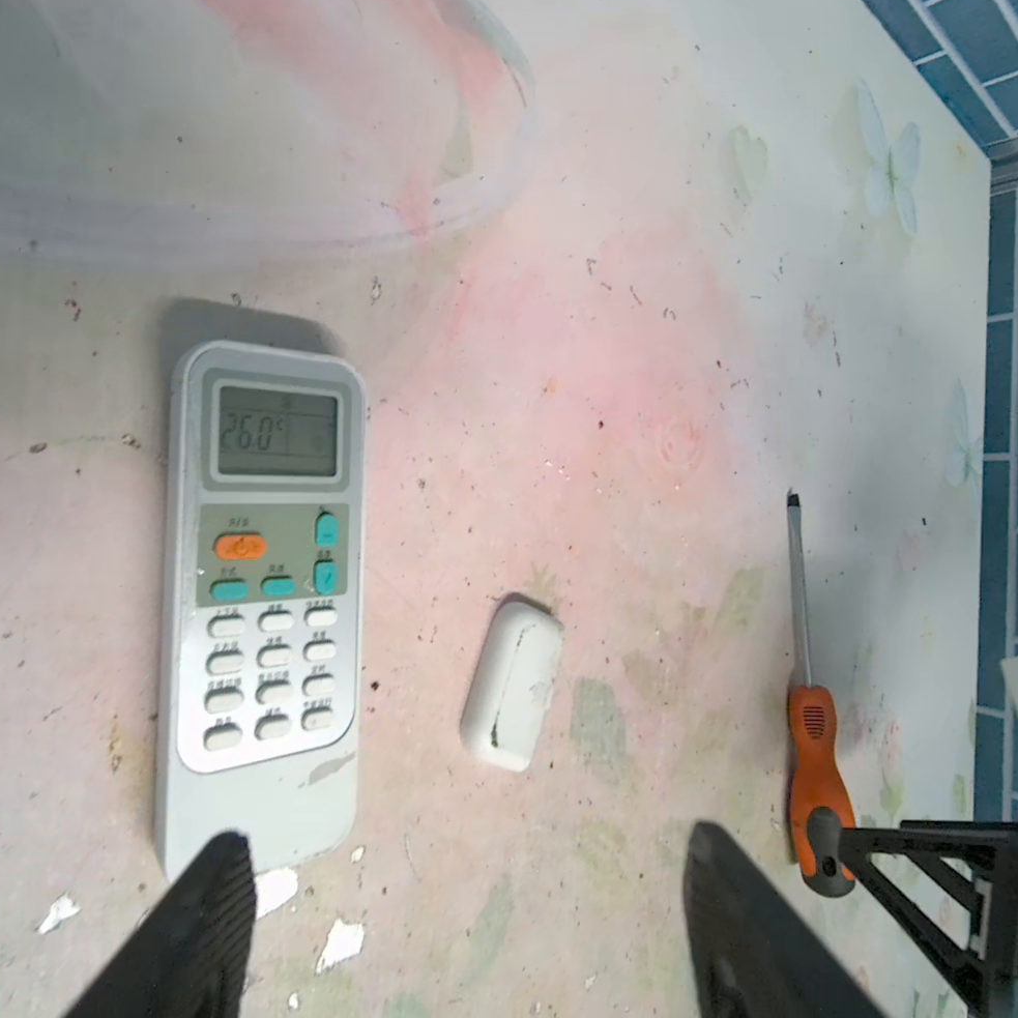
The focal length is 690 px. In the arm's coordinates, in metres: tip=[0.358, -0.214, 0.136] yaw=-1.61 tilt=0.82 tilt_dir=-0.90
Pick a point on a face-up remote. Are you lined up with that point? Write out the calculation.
Face-up remote: pixel (264, 594)
Spot straight below the gripper: (183, 682)
Gap right in the image ≈ 0.021 m
Gap up in the image ≈ 0.019 m
Image right, in the arm's axes = (cos(yaw), sin(yaw)) = (cos(-1.61), sin(-1.61)) = (-0.039, -0.999)
Image up, in the arm's axes = (-sin(yaw), cos(yaw)) = (0.999, -0.039)
Move = gap right * image right + gap up * image up = 0.021 * (-0.039, -0.999) + 0.019 * (0.999, -0.039) = (0.018, -0.022) m
Goal = tip + move = (0.358, -0.214) + (0.018, -0.022) = (0.376, -0.236) m
Length of the move = sqrt(0.018^2 + (-0.022)^2) = 0.028 m
Lined up (within 0.02 m)? 0.028 >= 0.02, so no
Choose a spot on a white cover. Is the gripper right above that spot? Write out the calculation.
White cover: pixel (511, 685)
Spot straight below the gripper: (183, 682)
Gap right in the image ≈ 0.117 m
Gap up in the image ≈ -0.021 m
Image right, in the arm's axes = (cos(yaw), sin(yaw)) = (cos(-1.61), sin(-1.61)) = (-0.039, -0.999)
Image up, in the arm's axes = (-sin(yaw), cos(yaw)) = (0.999, -0.039)
Move = gap right * image right + gap up * image up = 0.117 * (-0.039, -0.999) + (-0.021) * (0.999, -0.039) = (-0.026, -0.116) m
Goal = tip + move = (0.358, -0.214) + (-0.026, -0.116) = (0.332, -0.330) m
Length of the move = sqrt((-0.026)^2 + (-0.116)^2) = 0.119 m
Lined up (within 0.02 m)? 0.119 >= 0.02, so no
